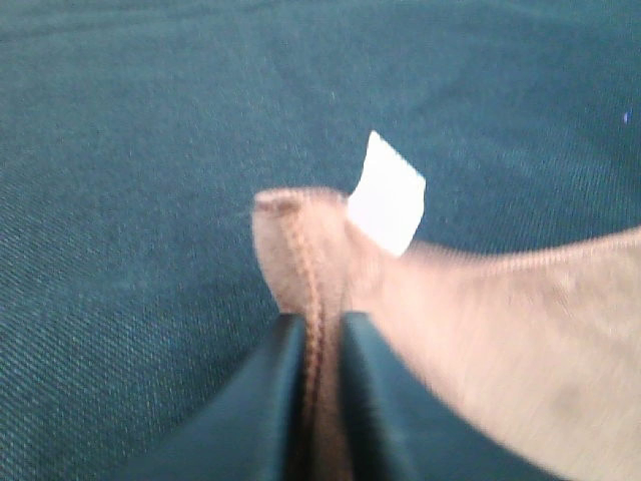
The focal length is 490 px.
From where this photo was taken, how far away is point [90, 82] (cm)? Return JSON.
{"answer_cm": 30.1}
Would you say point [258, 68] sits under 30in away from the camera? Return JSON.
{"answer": true}
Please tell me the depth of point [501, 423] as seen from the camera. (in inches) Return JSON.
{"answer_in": 6.5}
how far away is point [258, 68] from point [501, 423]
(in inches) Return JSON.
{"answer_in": 9.4}
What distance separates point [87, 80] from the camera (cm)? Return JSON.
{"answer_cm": 30.3}
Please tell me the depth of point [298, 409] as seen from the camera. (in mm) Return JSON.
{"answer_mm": 102}
